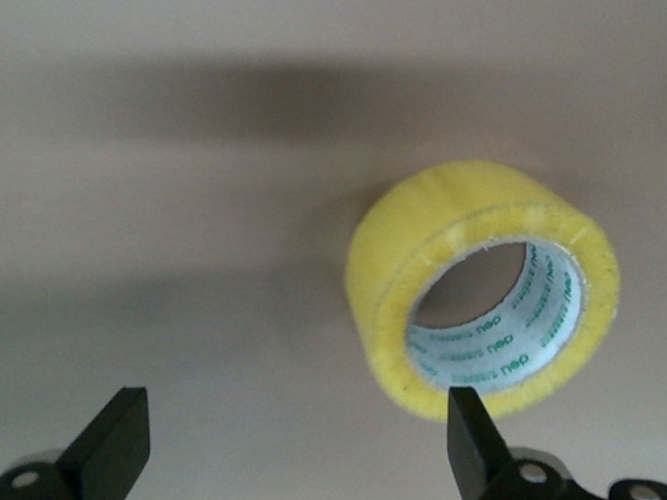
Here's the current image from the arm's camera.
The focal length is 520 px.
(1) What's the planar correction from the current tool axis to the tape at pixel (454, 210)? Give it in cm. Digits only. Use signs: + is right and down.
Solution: (5.4, -5.7)
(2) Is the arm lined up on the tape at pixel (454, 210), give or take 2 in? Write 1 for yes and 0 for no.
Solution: 0
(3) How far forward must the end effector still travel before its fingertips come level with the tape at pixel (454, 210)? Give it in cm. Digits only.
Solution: 2.8
